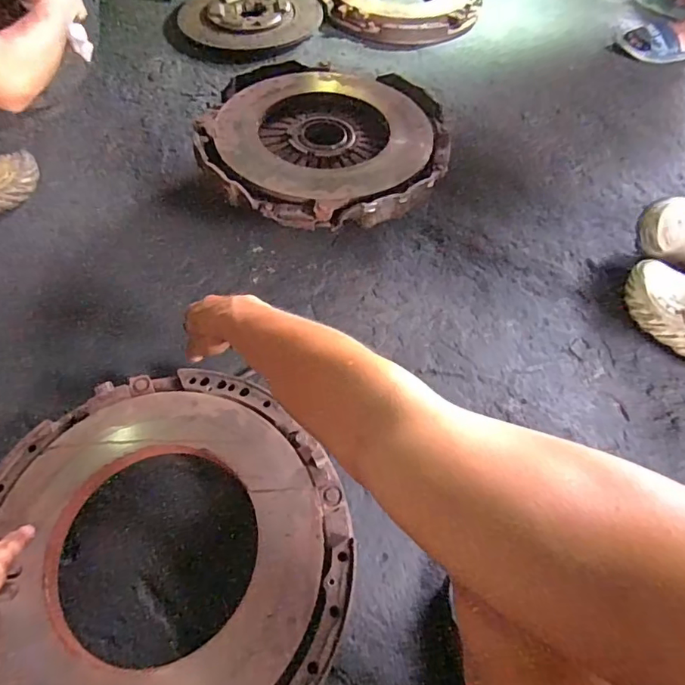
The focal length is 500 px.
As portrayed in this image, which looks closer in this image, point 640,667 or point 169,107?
point 640,667

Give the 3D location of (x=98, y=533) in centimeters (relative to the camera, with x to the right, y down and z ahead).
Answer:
(-30.6, 23.8, 62.3)

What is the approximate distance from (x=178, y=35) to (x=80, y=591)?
1287mm

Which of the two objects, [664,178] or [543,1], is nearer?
[664,178]

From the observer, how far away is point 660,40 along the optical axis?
1.32 meters

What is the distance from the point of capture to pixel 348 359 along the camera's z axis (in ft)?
1.06

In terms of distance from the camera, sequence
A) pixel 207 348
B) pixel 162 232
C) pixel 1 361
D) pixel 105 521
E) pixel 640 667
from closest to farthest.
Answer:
1. pixel 640 667
2. pixel 207 348
3. pixel 105 521
4. pixel 1 361
5. pixel 162 232

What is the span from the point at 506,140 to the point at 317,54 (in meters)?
0.55

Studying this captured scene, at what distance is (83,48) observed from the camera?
2.929 ft

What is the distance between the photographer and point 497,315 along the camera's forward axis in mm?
858

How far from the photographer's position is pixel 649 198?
1.02 meters

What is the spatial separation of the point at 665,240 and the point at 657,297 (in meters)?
0.13

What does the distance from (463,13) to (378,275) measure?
36.73 inches

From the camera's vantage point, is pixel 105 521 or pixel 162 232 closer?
pixel 105 521

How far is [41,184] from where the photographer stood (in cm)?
94.4

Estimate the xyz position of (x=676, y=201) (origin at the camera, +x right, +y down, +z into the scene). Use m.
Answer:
(0.573, -0.245, 0.877)

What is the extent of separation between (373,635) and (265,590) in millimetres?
143

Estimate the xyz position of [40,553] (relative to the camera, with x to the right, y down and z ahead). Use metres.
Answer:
(-0.355, 0.245, 0.581)

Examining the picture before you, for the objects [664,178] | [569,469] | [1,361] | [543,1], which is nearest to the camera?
[569,469]

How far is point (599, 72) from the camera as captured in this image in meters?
1.26

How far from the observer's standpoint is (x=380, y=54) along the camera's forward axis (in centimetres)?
129.0

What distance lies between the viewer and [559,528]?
0.693ft

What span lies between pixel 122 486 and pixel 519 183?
89.8 cm
